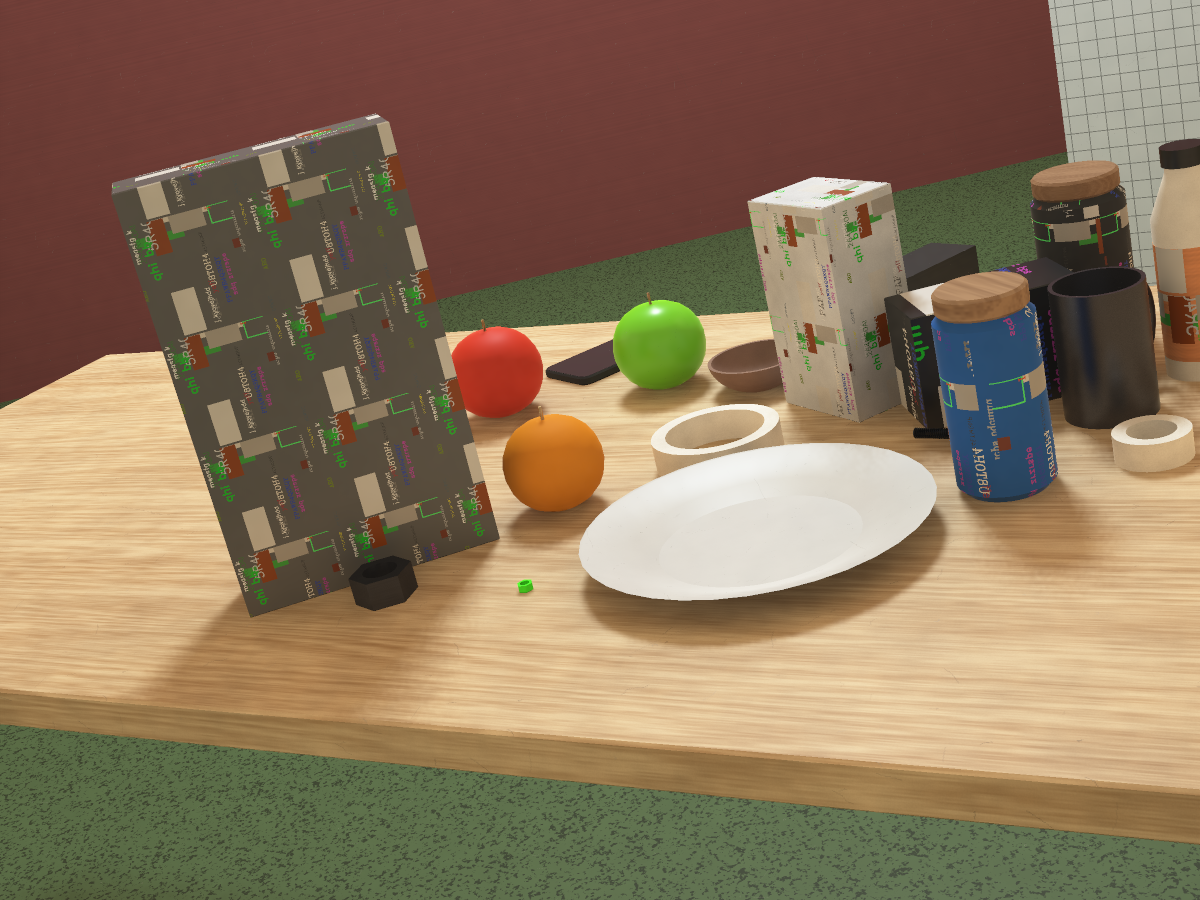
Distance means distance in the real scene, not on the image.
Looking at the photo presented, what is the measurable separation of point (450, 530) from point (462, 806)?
0.946 meters

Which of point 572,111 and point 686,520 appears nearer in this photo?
point 686,520

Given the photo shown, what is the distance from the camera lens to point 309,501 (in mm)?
1144

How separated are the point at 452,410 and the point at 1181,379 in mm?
522

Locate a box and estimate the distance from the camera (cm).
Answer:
[832, 292], 121.4 cm

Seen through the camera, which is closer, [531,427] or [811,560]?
[811,560]

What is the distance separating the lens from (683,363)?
54.75 inches

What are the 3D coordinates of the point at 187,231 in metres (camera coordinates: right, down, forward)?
(-0.268, -0.142, 1.071)

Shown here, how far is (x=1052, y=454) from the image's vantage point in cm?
105.6

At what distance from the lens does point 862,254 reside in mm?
1216

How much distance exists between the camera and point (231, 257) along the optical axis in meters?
1.083

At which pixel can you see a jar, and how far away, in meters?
(994,386), 1.024 meters

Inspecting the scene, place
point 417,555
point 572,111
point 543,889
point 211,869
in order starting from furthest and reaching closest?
point 572,111 → point 211,869 → point 543,889 → point 417,555

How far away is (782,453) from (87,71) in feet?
11.728

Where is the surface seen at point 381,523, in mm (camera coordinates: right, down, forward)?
(-154, 52, 1162)

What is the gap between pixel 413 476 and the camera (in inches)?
45.62

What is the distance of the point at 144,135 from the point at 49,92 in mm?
260

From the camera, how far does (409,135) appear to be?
4389 millimetres

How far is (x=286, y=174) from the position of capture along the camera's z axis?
1.078m
